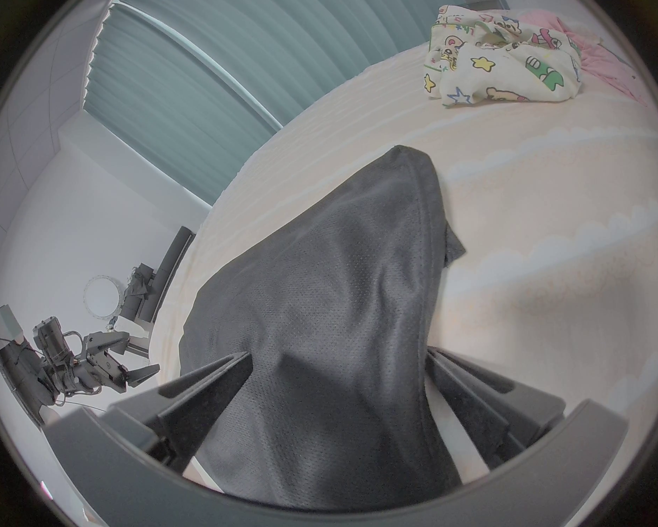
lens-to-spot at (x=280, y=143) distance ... 24.7 inches
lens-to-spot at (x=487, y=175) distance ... 3.4 inches
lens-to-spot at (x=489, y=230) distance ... 3.0 inches
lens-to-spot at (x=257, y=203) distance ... 13.9 inches
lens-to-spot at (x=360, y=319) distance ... 3.4 inches
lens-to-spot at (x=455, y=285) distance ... 3.1 inches
